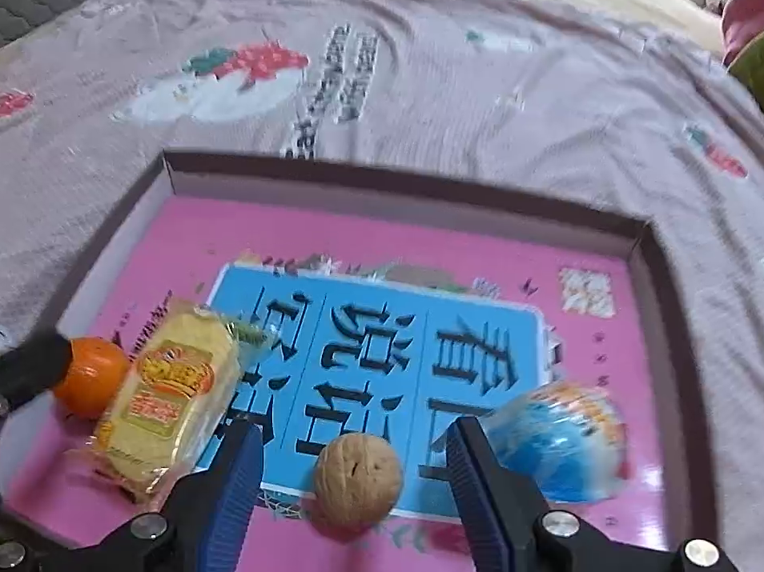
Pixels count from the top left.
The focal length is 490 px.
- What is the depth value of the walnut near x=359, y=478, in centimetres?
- 16.2 centimetres.
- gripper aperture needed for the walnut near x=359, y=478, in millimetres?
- 31 millimetres.
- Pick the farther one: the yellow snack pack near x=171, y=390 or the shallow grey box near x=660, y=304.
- The shallow grey box.
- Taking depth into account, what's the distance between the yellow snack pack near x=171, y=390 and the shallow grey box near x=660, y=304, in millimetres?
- 240 millimetres.
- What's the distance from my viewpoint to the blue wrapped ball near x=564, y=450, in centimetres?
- 13.7 centimetres.
